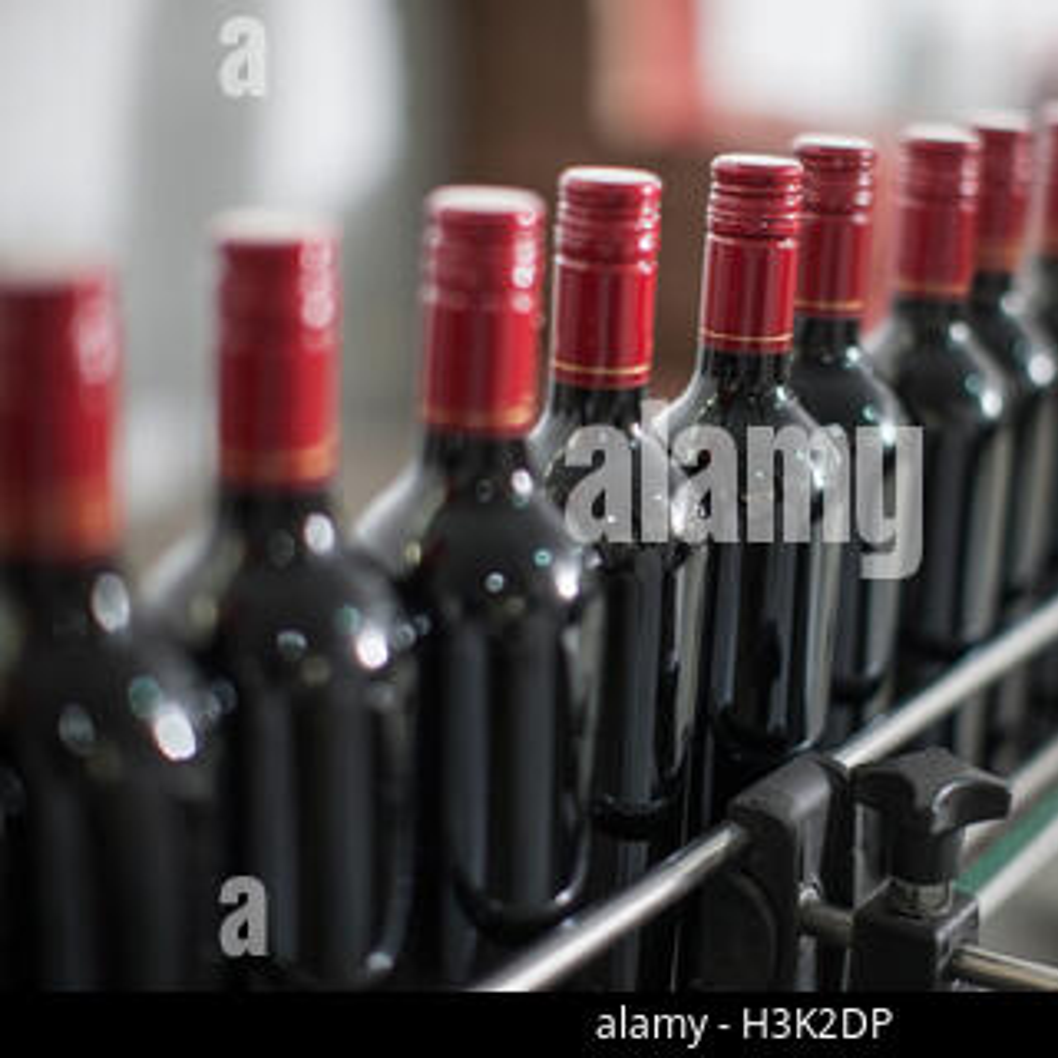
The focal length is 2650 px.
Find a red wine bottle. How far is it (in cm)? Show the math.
Location: (626, 543)
Edge pixels: (593, 166), (652, 986)
Size in pixels = sqrt((652 - 593)^2 + (986 - 166)^2) = 822 px
True size ≈ 23.0 cm
Distance from the camera = focal length * true size / size in pixels = 2650 * 23.0 / 822 = 74.1 cm
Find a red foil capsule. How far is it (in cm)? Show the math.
Location: (276, 352)
Edge pixels: (276, 213), (279, 487)
Size in pixels = sqrt((279 - 276)^2 + (487 - 213)^2) = 274 px
True size ≈ 6.3 cm
Distance from the camera = focal length * true size / size in pixels = 2650 * 6.3 / 274 = 60.9 cm
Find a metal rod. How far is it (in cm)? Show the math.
Location: (616, 914)
Edge pixels: (474, 990), (745, 834)
Size in pixels = sqrt((745 - 474)^2 + (990 - 834)^2) = 313 px
True size ≈ 7.9 cm
Distance from the camera = focal length * true size / size in pixels = 2650 * 7.9 / 313 = 66.9 cm
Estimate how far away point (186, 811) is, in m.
0.609
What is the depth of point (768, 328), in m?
0.767
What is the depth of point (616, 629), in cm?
73.1
